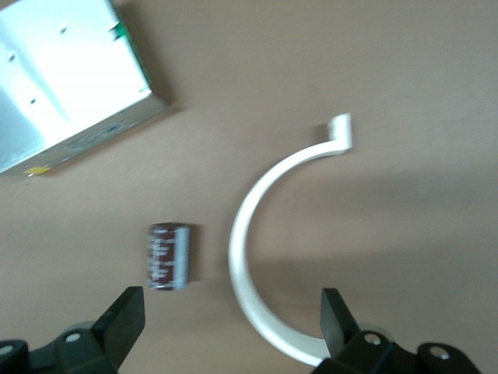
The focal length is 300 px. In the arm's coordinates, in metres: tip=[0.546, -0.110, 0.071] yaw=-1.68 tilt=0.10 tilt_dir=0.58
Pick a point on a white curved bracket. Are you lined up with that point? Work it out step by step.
White curved bracket: pixel (240, 258)
Spot straight below the gripper: (242, 275)
Offset right in the picture ≈ -0.001 m
Offset up in the picture ≈ 0.013 m
Picture right, in the arm's axes = (cos(yaw), sin(yaw)) = (cos(-1.68), sin(-1.68)) = (-0.109, -0.994)
Picture up, in the arm's axes = (-sin(yaw), cos(yaw)) = (0.994, -0.109)
Move = offset right × picture right + offset up × picture up = -0.001 × (-0.109, -0.994) + 0.013 × (0.994, -0.109) = (0.013, 0.000) m
Target = tip + move = (0.546, -0.110) + (0.013, 0.000) = (0.559, -0.110) m
Length of the move = √(0.013² + 0.000²) = 0.013 m
Lined up (within 0.02 m)? 0.013 < 0.02, so yes
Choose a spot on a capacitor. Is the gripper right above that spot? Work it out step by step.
Capacitor: pixel (169, 255)
Spot straight below the gripper: (242, 275)
Offset right in the picture ≈ -0.053 m
Offset up in the picture ≈ 0.015 m
Picture right, in the arm's axes = (cos(yaw), sin(yaw)) = (cos(-1.68), sin(-1.68)) = (-0.109, -0.994)
Picture up, in the arm's axes = (-sin(yaw), cos(yaw)) = (0.994, -0.109)
Move = offset right × picture right + offset up × picture up = -0.053 × (-0.109, -0.994) + 0.015 × (0.994, -0.109) = (0.021, 0.051) m
Target = tip + move = (0.546, -0.110) + (0.021, 0.051) = (0.567, -0.059) m
Length of the move = √(0.021² + 0.051²) = 0.055 m
Lined up (within 0.02 m)? 0.055 ≥ 0.02, so no
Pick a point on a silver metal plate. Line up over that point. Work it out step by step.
Silver metal plate: pixel (63, 86)
Spot straight below the gripper: (242, 275)
Offset right in the picture ≈ -0.121 m
Offset up in the picture ≈ 0.136 m
Picture right, in the arm's axes = (cos(yaw), sin(yaw)) = (cos(-1.68), sin(-1.68)) = (-0.109, -0.994)
Picture up, in the arm's axes = (-sin(yaw), cos(yaw)) = (0.994, -0.109)
Move = offset right × picture right + offset up × picture up = -0.121 × (-0.109, -0.994) + 0.136 × (0.994, -0.109) = (0.148, 0.105) m
Target = tip + move = (0.546, -0.110) + (0.148, 0.105) = (0.694, -0.005) m
Length of the move = √(0.148² + 0.105²) = 0.181 m
Lined up before the move (within 0.02 m)? 0.181 ≥ 0.02, so no
